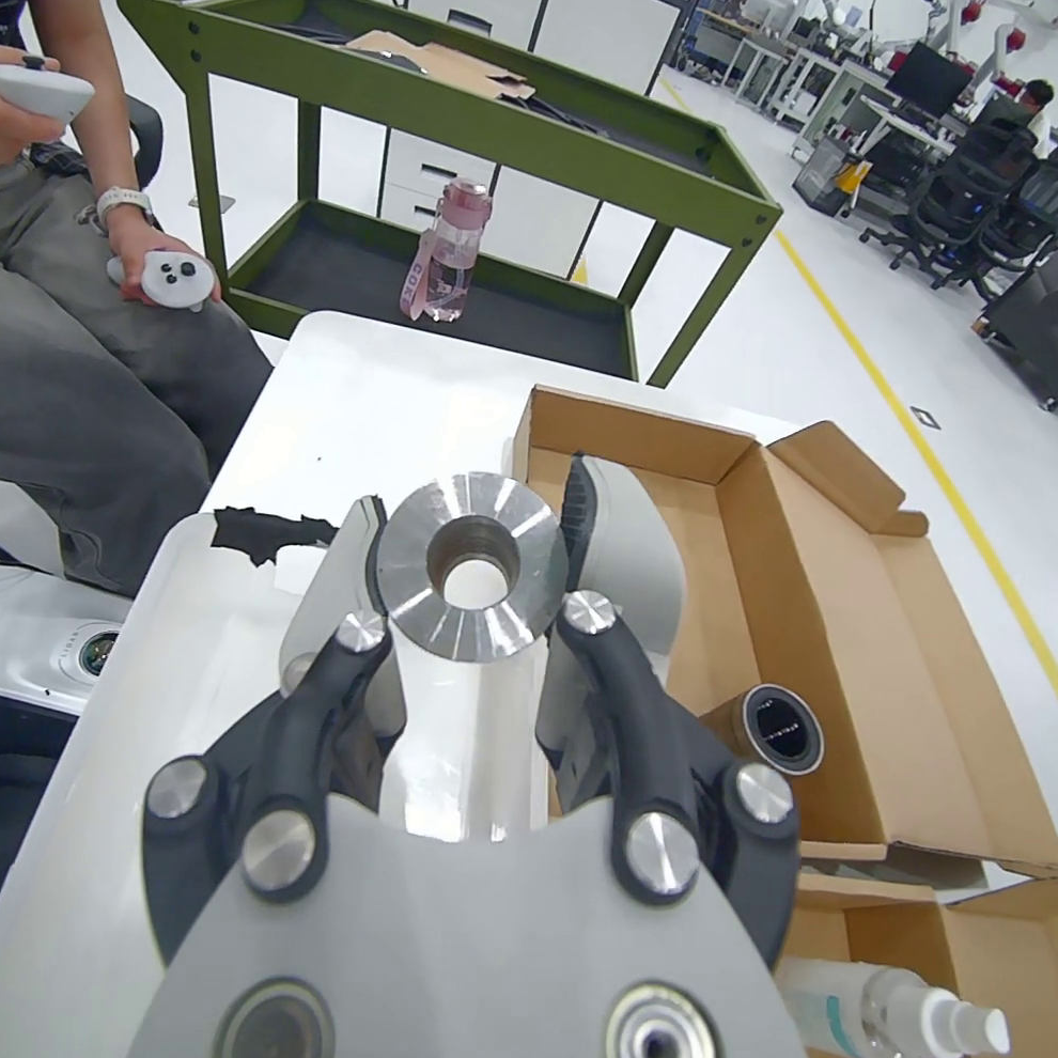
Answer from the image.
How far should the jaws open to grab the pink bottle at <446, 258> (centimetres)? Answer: The estimated width of the pink bottle at <446, 258> is 9.9 centimetres.
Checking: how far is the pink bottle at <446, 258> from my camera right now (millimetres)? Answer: Along the camera's viewing axis, the pink bottle at <446, 258> is 814 millimetres out.
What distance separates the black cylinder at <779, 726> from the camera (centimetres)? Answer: In camera coordinates, the black cylinder at <779, 726> has a depth of 30.0 centimetres.
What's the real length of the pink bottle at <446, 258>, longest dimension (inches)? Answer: Lengthwise, the pink bottle at <446, 258> comes in at around 8.9 inches.
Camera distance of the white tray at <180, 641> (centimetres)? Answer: From the viewpoint of this photo, the white tray at <180, 641> is 31.1 centimetres away.
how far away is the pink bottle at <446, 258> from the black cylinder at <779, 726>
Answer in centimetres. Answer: The black cylinder at <779, 726> and the pink bottle at <446, 258> sit about 77.7 centimetres from each other.
